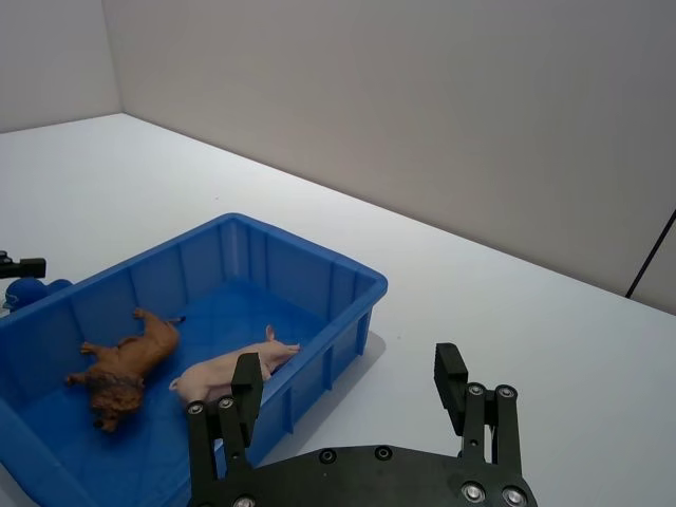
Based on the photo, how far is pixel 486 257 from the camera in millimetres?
500

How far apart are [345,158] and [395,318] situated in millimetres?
286

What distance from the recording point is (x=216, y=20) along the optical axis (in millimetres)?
621

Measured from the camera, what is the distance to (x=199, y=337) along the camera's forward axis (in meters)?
0.355

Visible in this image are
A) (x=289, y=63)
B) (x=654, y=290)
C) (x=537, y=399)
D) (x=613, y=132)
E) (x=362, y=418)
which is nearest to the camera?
(x=362, y=418)

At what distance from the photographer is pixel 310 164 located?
643 mm

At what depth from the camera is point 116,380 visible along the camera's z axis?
0.267 m

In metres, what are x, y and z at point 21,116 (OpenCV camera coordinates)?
(-0.561, -0.245, 0.734)

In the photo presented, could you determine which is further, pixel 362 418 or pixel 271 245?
pixel 271 245

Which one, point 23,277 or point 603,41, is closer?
point 23,277

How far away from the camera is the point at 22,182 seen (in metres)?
0.582

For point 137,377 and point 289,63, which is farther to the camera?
point 289,63

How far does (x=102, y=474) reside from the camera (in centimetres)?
25.7

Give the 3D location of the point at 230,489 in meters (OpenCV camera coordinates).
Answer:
(-0.027, 0.059, 0.104)

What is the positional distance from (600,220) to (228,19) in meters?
0.563

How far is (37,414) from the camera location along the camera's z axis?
283 mm

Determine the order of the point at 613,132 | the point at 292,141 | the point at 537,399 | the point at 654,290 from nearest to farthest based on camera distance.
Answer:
the point at 537,399, the point at 613,132, the point at 654,290, the point at 292,141

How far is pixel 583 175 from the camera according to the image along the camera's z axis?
43.4 centimetres

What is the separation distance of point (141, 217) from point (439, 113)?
0.394 m

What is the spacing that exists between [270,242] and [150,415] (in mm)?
169

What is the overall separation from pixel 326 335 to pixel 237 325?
0.127 metres

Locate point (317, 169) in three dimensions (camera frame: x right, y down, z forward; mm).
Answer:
(-29, -130, 640)

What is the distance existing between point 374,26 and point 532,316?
1.232 ft
